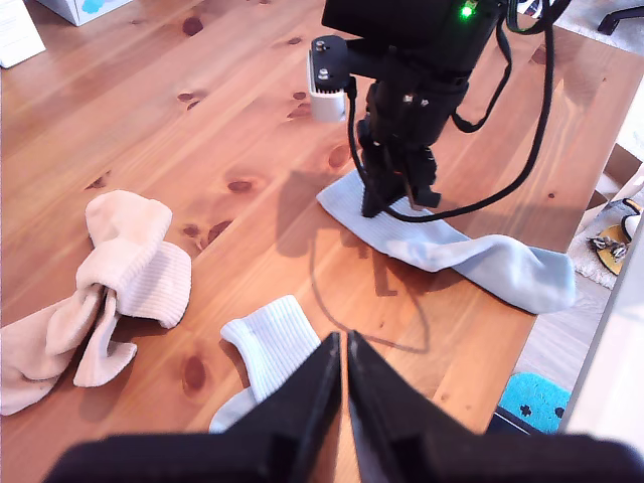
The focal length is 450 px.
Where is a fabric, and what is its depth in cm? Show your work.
Location: (533, 279)
Edge pixels: (320, 192), (575, 294)
Span in pixels = sqrt((575 - 320)^2 + (294 - 192)^2) = 275 px
Actual span: about 23.8 cm
Distance from the camera = focal length * actual span / span in pixels = 450 * 23.8 / 275 = 38.9 cm
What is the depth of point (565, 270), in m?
0.383
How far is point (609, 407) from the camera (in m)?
0.328
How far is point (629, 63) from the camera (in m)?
0.591
